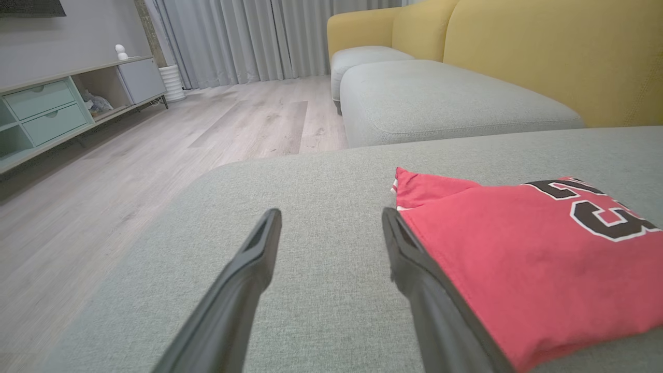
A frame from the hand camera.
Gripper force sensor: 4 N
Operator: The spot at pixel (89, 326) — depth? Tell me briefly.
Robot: Looks like 0.22 metres.
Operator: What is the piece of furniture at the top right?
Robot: Sofa
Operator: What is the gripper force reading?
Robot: The gripper force reading is 4 N.
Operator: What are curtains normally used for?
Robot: They are used to cover a window and block light.
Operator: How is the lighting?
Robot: Bright and even
